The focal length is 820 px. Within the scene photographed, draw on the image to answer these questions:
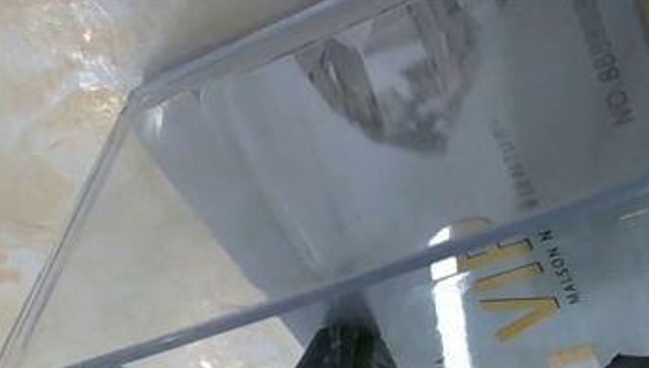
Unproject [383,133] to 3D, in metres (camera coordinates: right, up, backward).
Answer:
(0.009, 0.007, -0.122)

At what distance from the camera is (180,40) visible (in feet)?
0.414

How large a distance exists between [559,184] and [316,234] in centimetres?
3.9

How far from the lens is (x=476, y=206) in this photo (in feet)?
0.406

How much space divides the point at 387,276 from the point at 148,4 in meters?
0.055

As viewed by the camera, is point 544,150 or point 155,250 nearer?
point 544,150

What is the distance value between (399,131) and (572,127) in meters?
0.025

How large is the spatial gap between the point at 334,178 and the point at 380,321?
28 mm

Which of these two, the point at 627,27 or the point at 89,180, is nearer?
the point at 627,27

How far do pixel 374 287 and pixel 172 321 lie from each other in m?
0.037

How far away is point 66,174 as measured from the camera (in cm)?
14.3

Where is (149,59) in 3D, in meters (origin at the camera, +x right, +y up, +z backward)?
(-0.027, 0.019, -0.128)

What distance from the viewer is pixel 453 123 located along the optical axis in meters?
0.119

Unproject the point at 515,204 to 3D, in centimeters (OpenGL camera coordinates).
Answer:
(2.9, -0.3, -12.3)

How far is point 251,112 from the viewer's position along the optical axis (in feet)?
0.413

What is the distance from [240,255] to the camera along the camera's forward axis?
13.6cm

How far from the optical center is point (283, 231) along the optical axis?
0.434ft

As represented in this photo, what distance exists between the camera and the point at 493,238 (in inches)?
4.96

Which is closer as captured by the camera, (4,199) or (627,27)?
(627,27)

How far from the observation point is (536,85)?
0.115 meters

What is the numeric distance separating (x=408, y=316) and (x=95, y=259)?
56 mm
